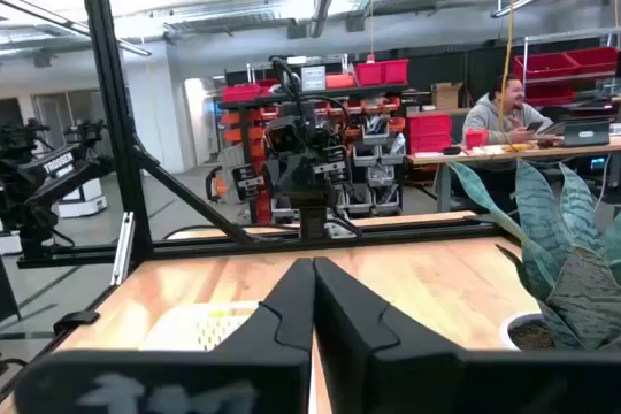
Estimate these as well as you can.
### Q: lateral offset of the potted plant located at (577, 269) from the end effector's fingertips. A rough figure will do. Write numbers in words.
Right by one hundred seventy-nine millimetres

